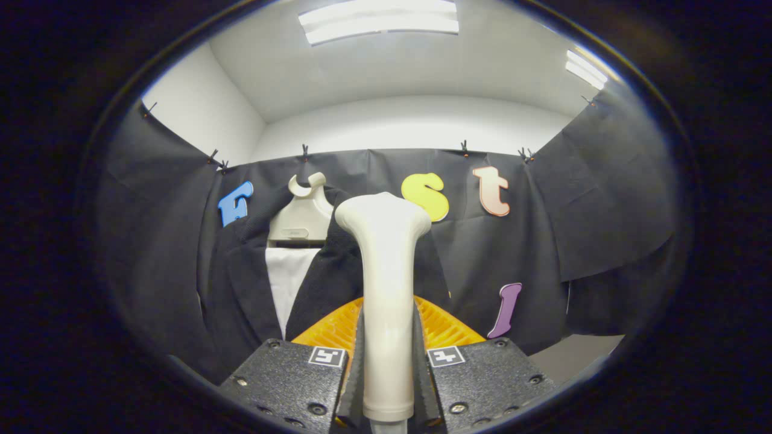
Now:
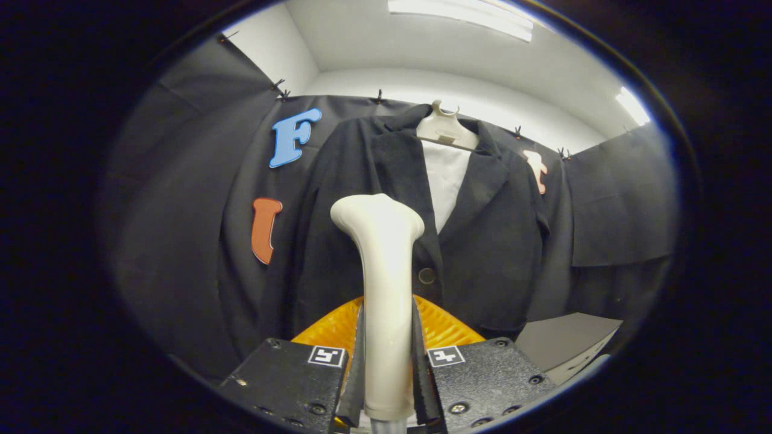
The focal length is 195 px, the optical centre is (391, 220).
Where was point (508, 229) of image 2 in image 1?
hidden
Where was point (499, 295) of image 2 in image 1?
hidden
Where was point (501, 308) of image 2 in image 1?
hidden
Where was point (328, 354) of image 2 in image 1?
on the gripper
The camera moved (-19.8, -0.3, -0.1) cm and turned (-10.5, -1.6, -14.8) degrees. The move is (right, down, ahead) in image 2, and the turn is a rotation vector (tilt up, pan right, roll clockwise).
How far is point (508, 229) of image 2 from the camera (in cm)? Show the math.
In image 1: hidden, so can't triangulate
Estimated depth: about 24.2 cm
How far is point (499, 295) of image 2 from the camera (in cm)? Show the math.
In image 1: hidden, so can't triangulate
Estimated depth: about 21.9 cm
